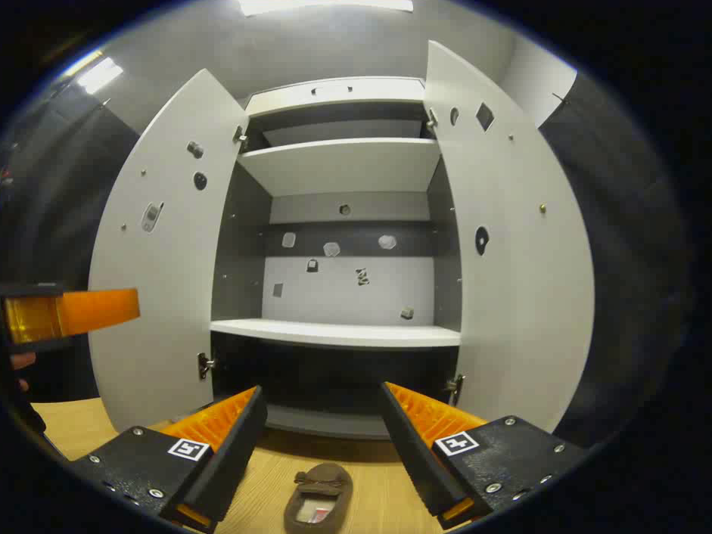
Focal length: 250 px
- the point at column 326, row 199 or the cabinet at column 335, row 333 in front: cabinet at column 335, row 333
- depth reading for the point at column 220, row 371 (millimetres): 442
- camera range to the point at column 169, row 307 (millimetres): 306
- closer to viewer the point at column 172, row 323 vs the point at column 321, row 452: point at column 172, row 323
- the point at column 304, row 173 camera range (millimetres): 618
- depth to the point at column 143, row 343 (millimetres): 237
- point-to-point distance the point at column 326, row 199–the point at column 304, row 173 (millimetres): 166
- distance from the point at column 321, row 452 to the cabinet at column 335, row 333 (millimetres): 332
